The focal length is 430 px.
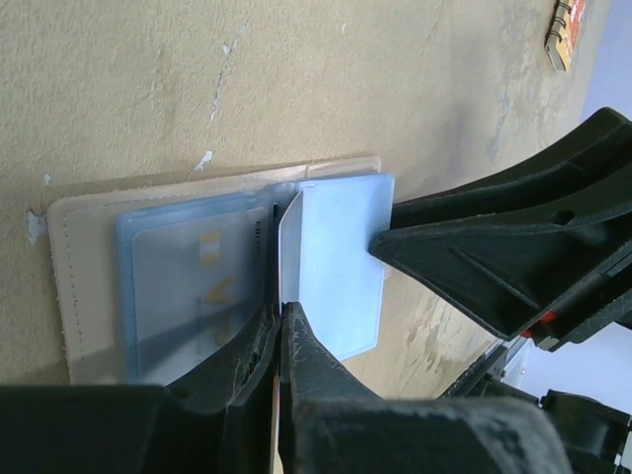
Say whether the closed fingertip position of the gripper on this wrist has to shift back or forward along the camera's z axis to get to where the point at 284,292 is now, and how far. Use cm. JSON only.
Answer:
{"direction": "forward", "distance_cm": 2.7}

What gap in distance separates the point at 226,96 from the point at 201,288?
0.220ft

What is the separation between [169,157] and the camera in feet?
0.43

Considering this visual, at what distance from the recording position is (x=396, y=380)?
0.33 meters

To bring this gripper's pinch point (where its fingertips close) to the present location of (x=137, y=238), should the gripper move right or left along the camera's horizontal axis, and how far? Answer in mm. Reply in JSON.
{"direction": "left", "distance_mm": 42}

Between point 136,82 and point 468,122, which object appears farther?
point 468,122

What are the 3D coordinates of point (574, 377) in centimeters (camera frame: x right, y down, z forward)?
(42.1, 22.9, 69.5)

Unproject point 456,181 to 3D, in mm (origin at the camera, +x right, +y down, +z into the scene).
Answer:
(103, -41, 315)

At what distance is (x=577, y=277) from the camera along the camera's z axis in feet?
0.59

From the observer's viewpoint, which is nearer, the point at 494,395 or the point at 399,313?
the point at 399,313

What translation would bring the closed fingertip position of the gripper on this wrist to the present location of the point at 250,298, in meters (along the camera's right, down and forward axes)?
(-0.014, -0.002, 0.022)

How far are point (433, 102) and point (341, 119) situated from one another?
90mm

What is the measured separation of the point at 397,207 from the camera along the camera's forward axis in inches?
8.55

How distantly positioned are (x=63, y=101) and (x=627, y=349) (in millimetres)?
778

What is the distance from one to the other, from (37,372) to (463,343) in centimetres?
40.6

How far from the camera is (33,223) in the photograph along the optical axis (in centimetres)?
10.5

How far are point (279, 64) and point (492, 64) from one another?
0.22 m

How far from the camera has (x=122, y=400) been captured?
1.25 inches

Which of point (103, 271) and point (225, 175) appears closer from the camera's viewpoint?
point (103, 271)

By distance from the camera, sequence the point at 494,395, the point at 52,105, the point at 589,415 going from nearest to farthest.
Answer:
the point at 52,105
the point at 589,415
the point at 494,395

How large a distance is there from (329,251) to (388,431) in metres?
0.16

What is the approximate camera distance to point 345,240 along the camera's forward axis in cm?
19.7

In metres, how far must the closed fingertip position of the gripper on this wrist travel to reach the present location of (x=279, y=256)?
0.03

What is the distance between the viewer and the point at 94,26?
0.10 m

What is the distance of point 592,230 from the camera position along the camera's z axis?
17.3cm

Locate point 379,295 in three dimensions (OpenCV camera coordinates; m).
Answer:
(0.033, 0.031, 0.225)

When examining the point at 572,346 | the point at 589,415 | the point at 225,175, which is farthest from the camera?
the point at 572,346
